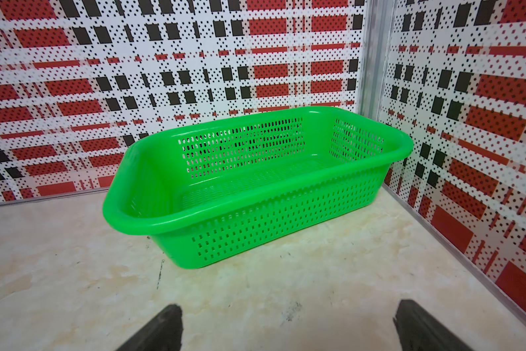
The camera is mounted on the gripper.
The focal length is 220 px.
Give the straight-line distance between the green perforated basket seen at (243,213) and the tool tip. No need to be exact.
approximately 15 centimeters
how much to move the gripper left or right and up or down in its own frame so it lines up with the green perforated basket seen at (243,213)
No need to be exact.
5 centimeters left, then 3 centimeters down
